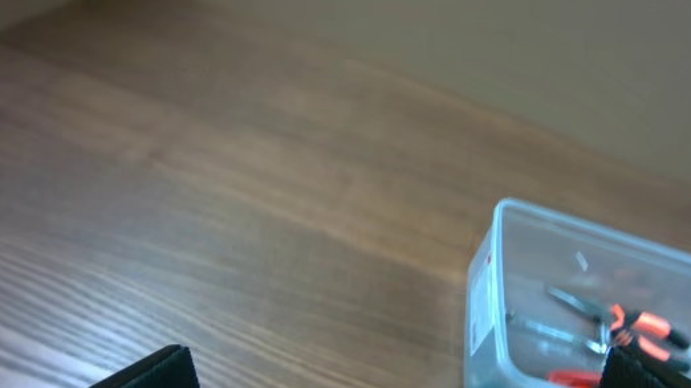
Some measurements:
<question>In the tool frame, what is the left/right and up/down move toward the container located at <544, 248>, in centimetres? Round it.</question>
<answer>right: 15 centimetres, then down: 16 centimetres</answer>
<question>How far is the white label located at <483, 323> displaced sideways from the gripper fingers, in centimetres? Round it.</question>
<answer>right: 7 centimetres</answer>
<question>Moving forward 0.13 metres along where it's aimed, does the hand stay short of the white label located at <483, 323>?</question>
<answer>yes</answer>
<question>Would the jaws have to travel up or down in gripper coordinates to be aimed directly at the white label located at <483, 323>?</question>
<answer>down</answer>
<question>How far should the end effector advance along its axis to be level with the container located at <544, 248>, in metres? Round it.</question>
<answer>0.32 metres</answer>
